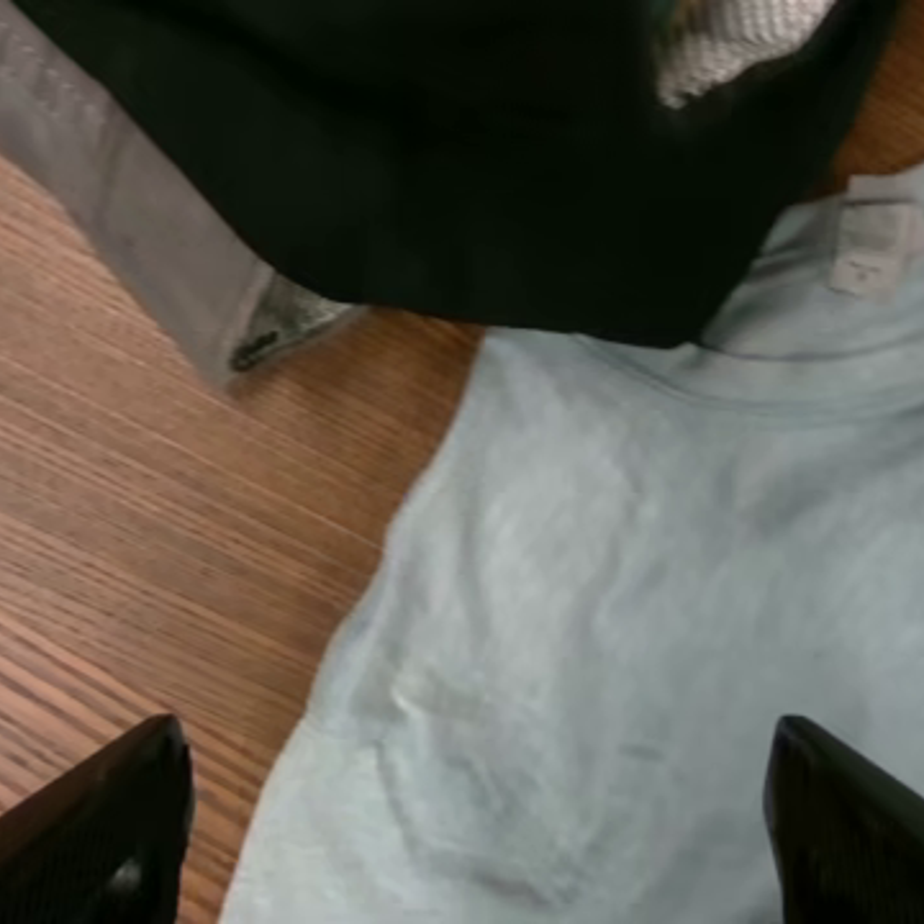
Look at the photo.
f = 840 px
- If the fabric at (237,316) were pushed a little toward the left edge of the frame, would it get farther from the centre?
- Yes.
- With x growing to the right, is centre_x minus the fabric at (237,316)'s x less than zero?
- No.
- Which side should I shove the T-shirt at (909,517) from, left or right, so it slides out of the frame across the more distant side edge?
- Right.
